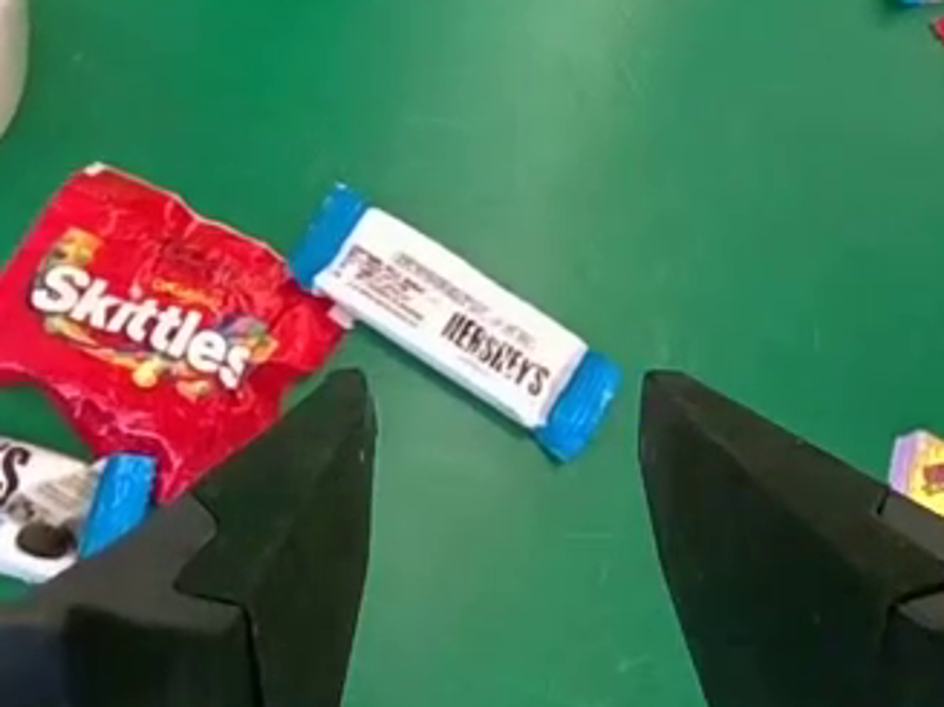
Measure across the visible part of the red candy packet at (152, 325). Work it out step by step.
Actual span ≈ 6.5 cm
Edges: (87, 444), (209, 224)
Apparent span = √((209 − 87)² + (444 − 224)²) = 252 px
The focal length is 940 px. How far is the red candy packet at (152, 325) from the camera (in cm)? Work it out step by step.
Distance = focal length × actual span ÷ apparent span = 940 × 6.5 ÷ 252 = 24.2 cm
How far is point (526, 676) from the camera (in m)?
0.23
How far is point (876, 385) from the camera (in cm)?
28.1
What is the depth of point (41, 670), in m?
0.04
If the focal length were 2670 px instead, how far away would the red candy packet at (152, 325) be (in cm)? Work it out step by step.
Distance = focal length × actual span ÷ apparent span = 2670 × 6.5 ÷ 252 = 68.9 cm
